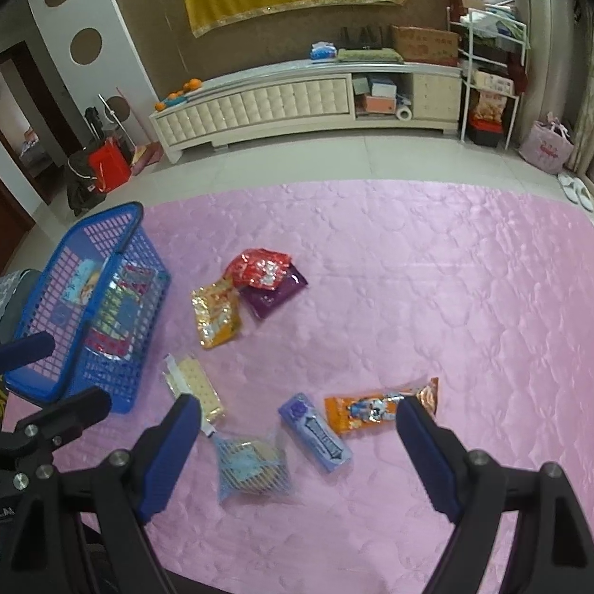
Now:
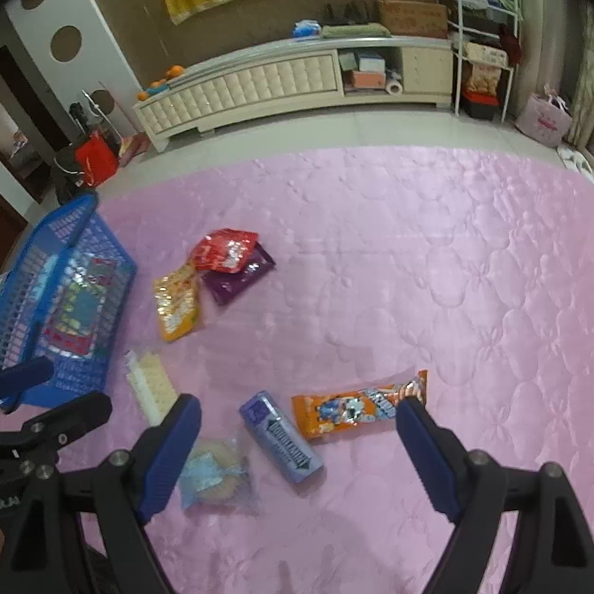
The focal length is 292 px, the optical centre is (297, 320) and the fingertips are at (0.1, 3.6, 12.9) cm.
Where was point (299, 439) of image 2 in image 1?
[332, 434]
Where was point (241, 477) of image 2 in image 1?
[279, 468]
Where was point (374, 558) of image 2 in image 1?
[395, 543]
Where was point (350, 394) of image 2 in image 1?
[375, 396]
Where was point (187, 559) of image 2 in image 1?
[220, 548]
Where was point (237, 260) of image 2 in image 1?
[273, 278]
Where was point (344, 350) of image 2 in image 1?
[369, 360]
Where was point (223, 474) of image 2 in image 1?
[263, 465]
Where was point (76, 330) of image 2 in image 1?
[119, 332]
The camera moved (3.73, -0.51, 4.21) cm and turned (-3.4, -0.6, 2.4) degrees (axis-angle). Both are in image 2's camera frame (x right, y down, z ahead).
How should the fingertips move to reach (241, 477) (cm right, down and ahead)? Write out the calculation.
Same point in image 1: (279, 468)
Lens distortion: too large to triangulate
Depth ≈ 21.2 cm
Right of the camera ≈ -4.7 cm
Down from the camera ≈ 12.9 cm
Offset = (right, down, depth) - fingertips = (-4.7, 12.9, 21.2) - (0.1, 3.6, 12.9) = (-4.8, 9.3, 8.3) cm
Would the fingertips close on that exact spot? no
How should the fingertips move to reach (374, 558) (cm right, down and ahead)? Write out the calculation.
Same point in image 1: (395, 543)
Lens distortion: too large to triangulate
Depth ≈ 17.0 cm
Right of the camera ≈ 6.2 cm
Down from the camera ≈ 19.2 cm
Offset = (right, down, depth) - fingertips = (6.2, 19.2, 17.0) - (0.1, 3.6, 12.9) = (6.1, 15.6, 4.1) cm
Would the fingertips close on that exact spot? no
